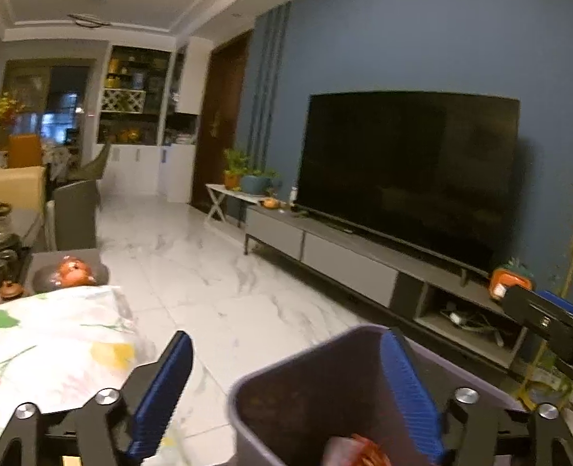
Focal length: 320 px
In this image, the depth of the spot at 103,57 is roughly 3.57 m.
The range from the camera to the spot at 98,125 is 3.87 m.
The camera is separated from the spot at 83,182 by 1.70 m.
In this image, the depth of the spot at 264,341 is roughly 1.31 m.
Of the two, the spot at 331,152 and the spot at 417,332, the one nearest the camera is the spot at 417,332.
